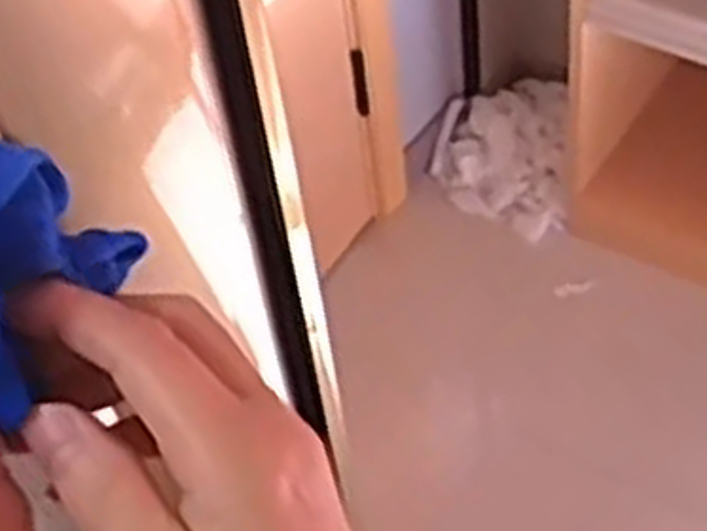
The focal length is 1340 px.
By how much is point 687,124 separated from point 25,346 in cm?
146.5

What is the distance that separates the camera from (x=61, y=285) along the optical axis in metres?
0.338

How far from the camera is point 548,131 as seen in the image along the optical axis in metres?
2.048

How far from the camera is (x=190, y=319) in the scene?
35.0 cm

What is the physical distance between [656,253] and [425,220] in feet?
1.137

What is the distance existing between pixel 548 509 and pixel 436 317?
315 millimetres

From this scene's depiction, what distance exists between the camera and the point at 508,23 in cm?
203.0

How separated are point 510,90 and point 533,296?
377 millimetres

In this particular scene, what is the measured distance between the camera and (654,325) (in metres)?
1.815

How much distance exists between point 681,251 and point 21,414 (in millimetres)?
1603

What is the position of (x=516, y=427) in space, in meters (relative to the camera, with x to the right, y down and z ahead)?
(0.210, 0.209, 1.705)

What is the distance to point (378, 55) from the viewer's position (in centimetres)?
186.0

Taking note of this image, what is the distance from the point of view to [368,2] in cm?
180.1

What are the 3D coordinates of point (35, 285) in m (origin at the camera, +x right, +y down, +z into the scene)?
(-0.076, 0.005, 0.337)

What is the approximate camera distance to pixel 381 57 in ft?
6.123

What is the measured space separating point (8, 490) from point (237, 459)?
0.061 metres

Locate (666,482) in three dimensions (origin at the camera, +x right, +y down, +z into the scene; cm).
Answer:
(38.7, 26.9, 161.4)

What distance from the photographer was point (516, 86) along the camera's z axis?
6.856 feet
